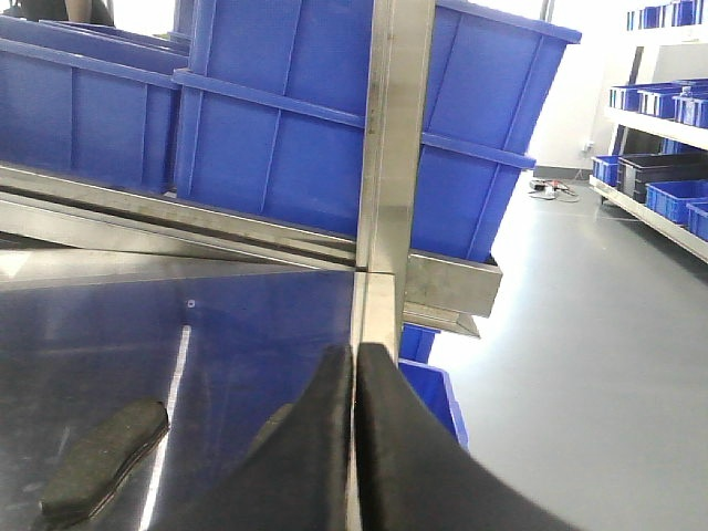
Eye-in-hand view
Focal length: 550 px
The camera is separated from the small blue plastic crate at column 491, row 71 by 26.9 inches.
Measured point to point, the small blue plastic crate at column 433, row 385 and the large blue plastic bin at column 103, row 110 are 36.3 inches apart.
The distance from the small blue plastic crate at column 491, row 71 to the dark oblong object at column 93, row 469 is 23.6 inches.
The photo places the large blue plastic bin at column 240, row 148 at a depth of 28.5 inches.
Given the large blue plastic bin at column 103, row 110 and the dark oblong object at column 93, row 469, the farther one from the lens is the large blue plastic bin.
